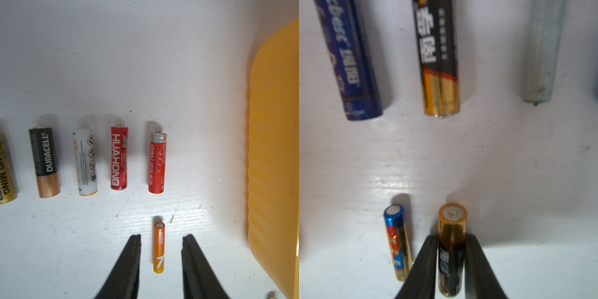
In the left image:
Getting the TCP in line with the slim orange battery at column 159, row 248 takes 0 cm left and 6 cm down.
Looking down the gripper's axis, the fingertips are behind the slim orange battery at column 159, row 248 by 3 cm.
